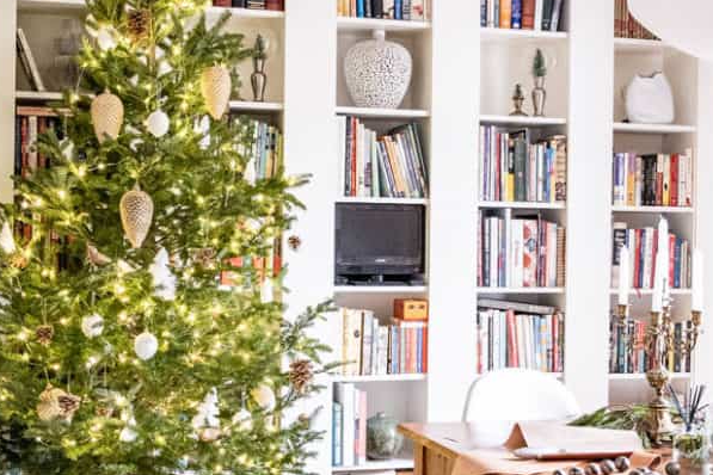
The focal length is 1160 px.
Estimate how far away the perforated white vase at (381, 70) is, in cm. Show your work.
Opposite edges: (377, 29), (377, 110)
Physical span ~ 31.1 cm
Apparent span = 110 - 29 = 81 px
Distance from the camera = focal length * physical span / apparent span = 1160 * 31.1 / 81 = 445.4 cm
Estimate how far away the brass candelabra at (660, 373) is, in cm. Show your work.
Opposite edges: (694, 309), (662, 444)
Physical span ~ 32.6 cm
Apparent span = sqrt((694 - 662)**2 + (444 - 309)**2) = 139 px
Distance from the camera = focal length * physical span / apparent span = 1160 * 32.6 / 139 = 272.1 cm
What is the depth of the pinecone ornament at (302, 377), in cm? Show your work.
Opposite edges: (301, 358), (301, 394)
Physical span ~ 11.3 cm
Apparent span = 394 - 358 = 36 px
Distance from the camera = focal length * physical span / apparent span = 1160 * 11.3 / 36 = 364.1 cm
